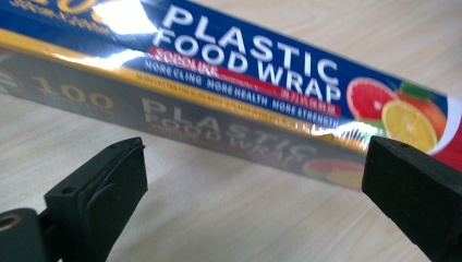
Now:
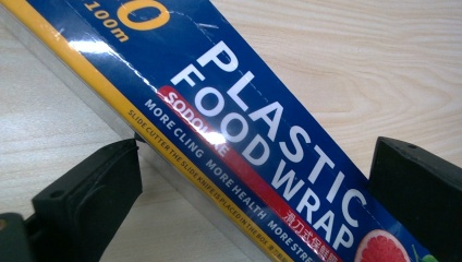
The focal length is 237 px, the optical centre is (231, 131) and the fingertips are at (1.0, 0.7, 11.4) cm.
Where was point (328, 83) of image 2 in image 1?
[287, 6]
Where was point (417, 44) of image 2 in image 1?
out of view
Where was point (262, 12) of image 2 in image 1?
out of view
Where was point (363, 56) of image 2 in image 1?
out of view
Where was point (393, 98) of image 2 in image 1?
[346, 1]
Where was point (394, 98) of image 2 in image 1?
[346, 1]
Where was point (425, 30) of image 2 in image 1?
out of view
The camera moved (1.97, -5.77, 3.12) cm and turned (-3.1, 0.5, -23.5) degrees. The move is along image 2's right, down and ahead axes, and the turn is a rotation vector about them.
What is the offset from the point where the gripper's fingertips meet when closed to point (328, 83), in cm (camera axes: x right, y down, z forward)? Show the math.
Same point in image 1: (287, 6)
Lens distortion: small
Corrected for the turn = (287, 6) rotated by (3.1, -0.5, 23.5) degrees = (335, 23)
Parallax in y = 23 - 83 = -60 px
Pixels from centre = 23 - 131 = -108 px
Depth = (focal length * move down - pixels from centre * move ahead) / parallax = (237 * (-5.77) - (-108) * 3.12) / (-60) = (-1367.49 - (-336.96)) / (-60) = -1030.53 / (-60) = 17.2 cm
Right of the camera = (x - centre x) * depth / focal length = (328 - 231) * 17.2 / 237 = 7.0 cm
Down from the camera = (y - centre y) * depth / focal length = (83 - 131) * 17.2 / 237 = -3.5 cm
From the fingertips = (right, down, depth) - fingertips = (7.0, -3.5, 17.2) - (1.0, 0.7, 11.4) = (6.0, -4.2, 5.8) cm
If I closed now, would that point be between the fingertips? no
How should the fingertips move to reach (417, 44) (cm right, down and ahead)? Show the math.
Same point in image 1: out of view, so can't triangulate
Depth by eye ~ 21.8 cm
Right of the camera ~ 17.4 cm
Down from the camera ~ -8.1 cm
From the fingertips = (right, down, depth) - fingertips = (17.4, -8.1, 21.8) - (1.0, 0.7, 11.4) = (16.4, -8.8, 10.4) cm
If I closed now, would that point be between the fingertips? no
